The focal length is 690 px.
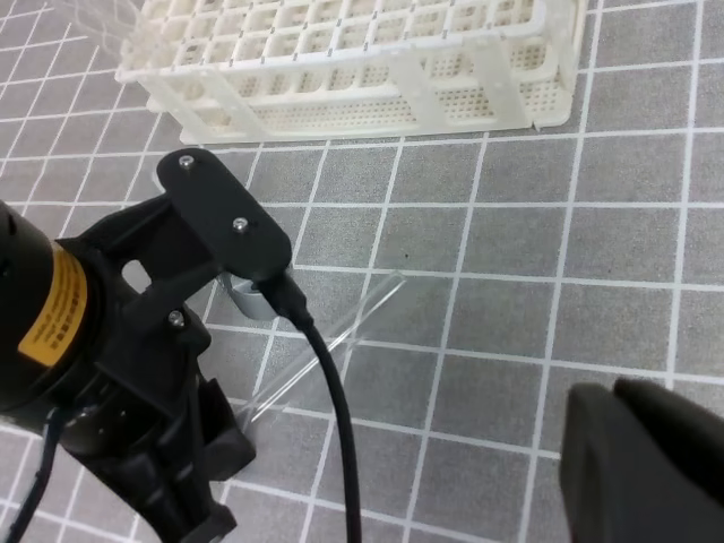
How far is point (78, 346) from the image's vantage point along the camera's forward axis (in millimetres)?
209

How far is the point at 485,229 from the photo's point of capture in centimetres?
33.3

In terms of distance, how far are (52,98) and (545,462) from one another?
457 mm

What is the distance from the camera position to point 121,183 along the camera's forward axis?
46.1 cm

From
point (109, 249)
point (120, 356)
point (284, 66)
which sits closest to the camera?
point (120, 356)

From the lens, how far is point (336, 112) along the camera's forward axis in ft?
1.30

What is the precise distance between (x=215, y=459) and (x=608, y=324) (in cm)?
18.1

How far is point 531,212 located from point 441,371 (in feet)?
0.29

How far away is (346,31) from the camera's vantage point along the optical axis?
339 millimetres

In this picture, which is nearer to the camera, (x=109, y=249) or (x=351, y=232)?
(x=109, y=249)

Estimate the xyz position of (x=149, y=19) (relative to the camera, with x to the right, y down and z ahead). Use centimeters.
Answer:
(-11.6, -15.8, 40.4)

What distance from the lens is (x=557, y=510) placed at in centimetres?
27.0

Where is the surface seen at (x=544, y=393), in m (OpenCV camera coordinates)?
(0.082, 0.043, 0.290)

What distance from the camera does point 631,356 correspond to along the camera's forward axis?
282mm

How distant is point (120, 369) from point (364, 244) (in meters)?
0.17

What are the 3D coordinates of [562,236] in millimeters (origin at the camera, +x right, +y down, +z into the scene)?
(97, -24, 315)

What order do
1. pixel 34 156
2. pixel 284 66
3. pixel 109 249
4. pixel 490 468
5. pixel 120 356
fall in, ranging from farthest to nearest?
pixel 34 156
pixel 284 66
pixel 490 468
pixel 109 249
pixel 120 356

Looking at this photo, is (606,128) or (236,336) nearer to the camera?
(606,128)

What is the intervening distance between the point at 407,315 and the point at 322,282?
54 mm

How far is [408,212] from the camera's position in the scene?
356 mm

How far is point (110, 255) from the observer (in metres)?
0.24

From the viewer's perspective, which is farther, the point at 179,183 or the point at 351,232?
the point at 351,232

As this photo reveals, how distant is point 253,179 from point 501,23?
0.17 m
